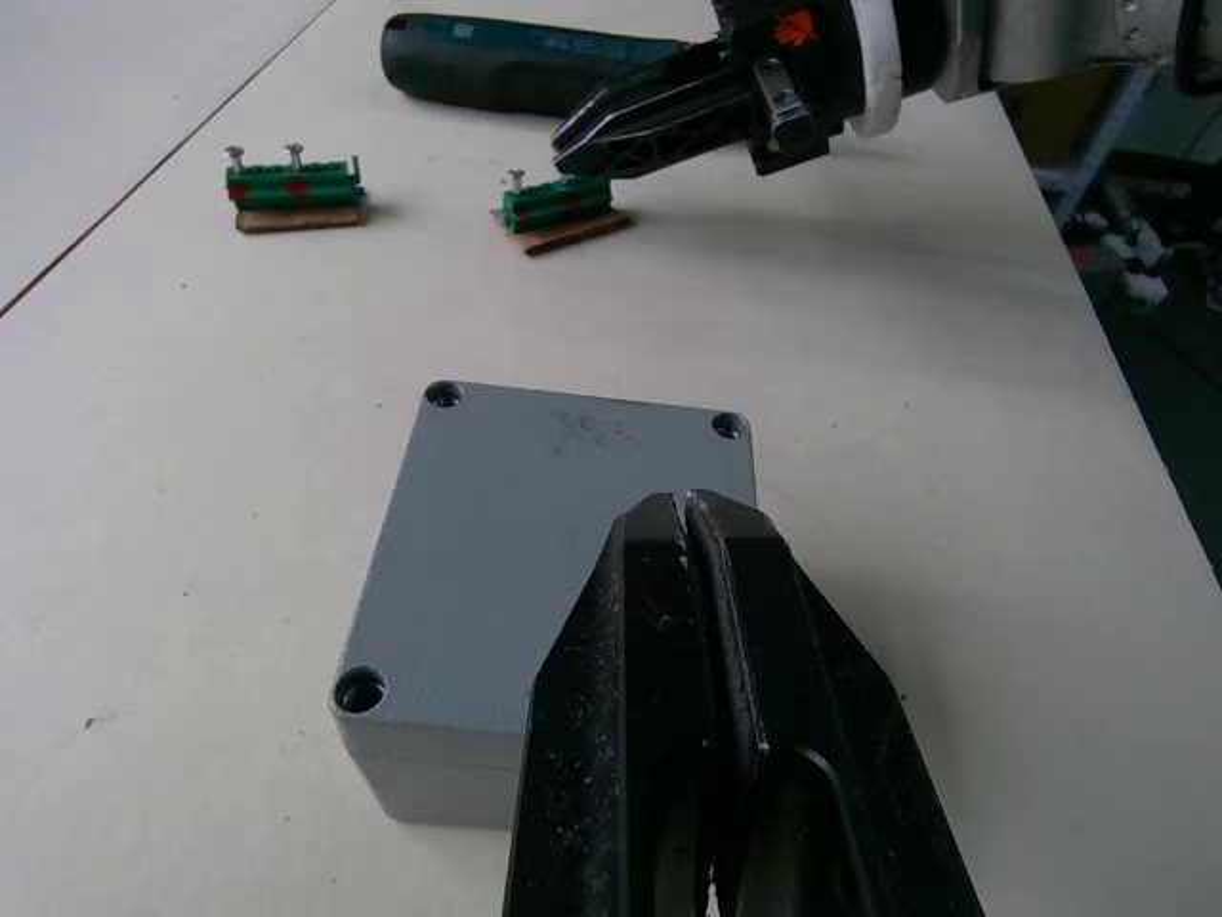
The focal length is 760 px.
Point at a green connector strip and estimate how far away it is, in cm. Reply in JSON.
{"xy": [569, 199], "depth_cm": 29.2}
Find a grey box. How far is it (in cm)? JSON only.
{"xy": [516, 482], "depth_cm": 15.1}
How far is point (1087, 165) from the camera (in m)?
1.298
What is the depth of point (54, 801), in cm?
15.5
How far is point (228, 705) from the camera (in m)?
0.171
